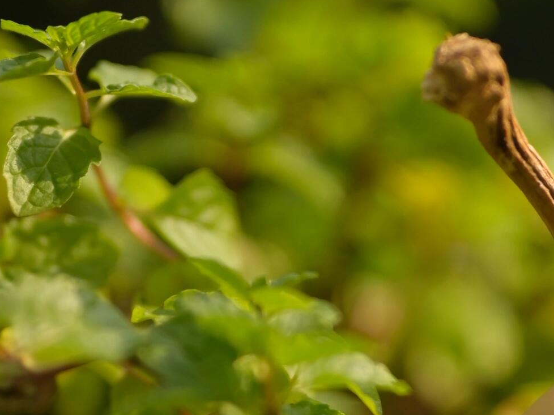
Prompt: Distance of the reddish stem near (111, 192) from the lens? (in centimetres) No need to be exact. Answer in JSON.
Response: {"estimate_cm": 27}

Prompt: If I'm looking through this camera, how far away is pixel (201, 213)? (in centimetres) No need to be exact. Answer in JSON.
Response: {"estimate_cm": 28}

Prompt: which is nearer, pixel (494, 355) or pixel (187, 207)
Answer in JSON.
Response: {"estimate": "pixel (187, 207)"}

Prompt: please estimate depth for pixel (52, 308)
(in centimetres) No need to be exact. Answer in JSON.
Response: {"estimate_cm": 21}

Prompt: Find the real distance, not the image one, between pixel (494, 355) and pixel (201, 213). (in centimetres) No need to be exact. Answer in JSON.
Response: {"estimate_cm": 11}

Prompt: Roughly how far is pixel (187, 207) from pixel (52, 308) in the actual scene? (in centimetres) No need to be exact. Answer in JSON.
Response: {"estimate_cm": 7}

